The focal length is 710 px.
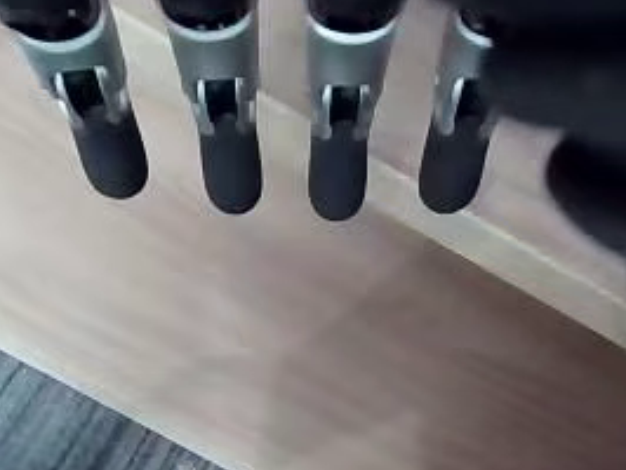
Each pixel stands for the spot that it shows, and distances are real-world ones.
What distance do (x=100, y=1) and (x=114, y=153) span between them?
0.120 feet

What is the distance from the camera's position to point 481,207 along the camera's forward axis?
176 mm

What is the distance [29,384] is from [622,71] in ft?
1.942

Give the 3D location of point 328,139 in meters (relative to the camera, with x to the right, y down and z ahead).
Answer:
(0.003, -0.020, 0.154)

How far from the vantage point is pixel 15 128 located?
1.882ft

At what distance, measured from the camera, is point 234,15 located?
0.128 metres

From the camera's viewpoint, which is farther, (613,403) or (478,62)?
(613,403)

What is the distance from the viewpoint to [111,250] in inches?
21.96

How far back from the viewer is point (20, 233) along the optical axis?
1.789 feet

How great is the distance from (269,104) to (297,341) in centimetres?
40.2

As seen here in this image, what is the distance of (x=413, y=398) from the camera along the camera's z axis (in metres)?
0.569

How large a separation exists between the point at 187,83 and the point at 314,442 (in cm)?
43.9

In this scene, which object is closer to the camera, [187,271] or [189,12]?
[189,12]

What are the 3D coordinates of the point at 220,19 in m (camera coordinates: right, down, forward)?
(-0.016, -0.036, 0.128)

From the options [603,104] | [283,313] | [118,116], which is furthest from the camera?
[283,313]

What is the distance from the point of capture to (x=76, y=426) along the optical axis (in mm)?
563

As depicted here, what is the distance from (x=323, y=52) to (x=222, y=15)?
19mm

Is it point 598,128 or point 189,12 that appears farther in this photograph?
point 189,12

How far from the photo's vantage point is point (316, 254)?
59.8cm

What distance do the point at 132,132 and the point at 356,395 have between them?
1.462ft

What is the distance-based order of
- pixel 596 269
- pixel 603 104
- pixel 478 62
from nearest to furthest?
pixel 603 104, pixel 478 62, pixel 596 269

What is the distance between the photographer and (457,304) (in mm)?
608

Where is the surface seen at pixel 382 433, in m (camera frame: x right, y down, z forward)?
(0.056, 0.159, 0.555)
